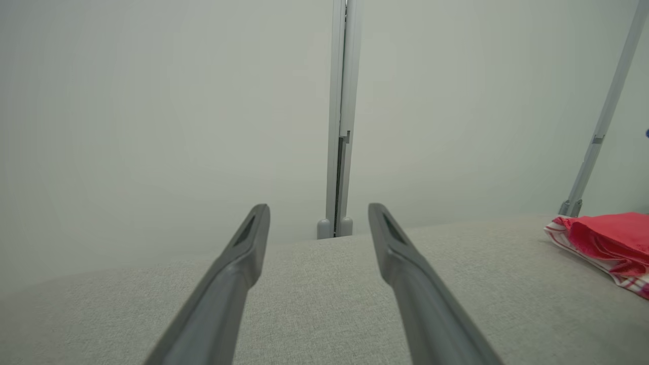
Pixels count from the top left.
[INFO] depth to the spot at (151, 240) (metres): 0.636
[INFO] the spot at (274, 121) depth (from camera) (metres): 0.607
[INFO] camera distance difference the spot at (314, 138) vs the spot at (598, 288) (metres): 0.342
